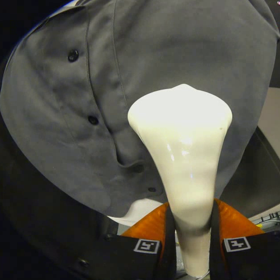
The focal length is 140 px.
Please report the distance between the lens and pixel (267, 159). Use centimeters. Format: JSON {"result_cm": 16}
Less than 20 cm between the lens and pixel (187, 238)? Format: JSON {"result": true}
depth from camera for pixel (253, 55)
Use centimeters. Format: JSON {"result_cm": 9}
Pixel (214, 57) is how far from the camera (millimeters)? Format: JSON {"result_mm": 109}
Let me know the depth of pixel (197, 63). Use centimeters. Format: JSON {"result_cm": 12}
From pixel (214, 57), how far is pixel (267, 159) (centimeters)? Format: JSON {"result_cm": 19}
